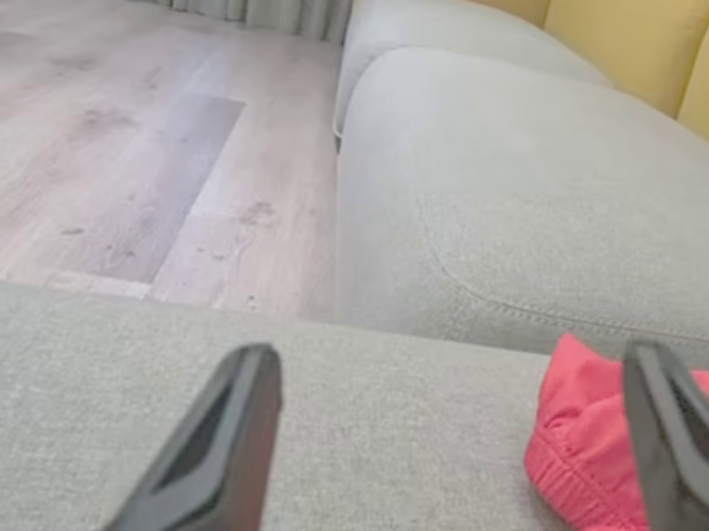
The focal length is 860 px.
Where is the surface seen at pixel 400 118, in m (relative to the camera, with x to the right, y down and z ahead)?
(0.059, -0.184, 1.087)

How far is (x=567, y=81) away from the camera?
4.897ft

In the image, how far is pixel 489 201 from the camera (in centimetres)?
74.2

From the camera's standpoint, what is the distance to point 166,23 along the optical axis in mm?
3191

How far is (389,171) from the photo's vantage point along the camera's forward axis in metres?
0.912

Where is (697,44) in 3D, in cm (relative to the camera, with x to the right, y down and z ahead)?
(66.5, -43.0, 162.3)

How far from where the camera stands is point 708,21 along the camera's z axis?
1.607 meters

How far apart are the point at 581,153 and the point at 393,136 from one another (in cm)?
22.7

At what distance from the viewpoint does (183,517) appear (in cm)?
7.8

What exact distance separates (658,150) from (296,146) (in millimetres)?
1142

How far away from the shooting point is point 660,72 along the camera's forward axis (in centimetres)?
168.9

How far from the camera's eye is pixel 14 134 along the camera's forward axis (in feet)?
5.766

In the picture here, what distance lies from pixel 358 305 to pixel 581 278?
0.761 ft

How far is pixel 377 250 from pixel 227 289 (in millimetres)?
539

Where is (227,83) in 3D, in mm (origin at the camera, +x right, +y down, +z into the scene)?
(-352, -514, 2506)

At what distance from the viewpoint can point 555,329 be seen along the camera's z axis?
1.952 ft
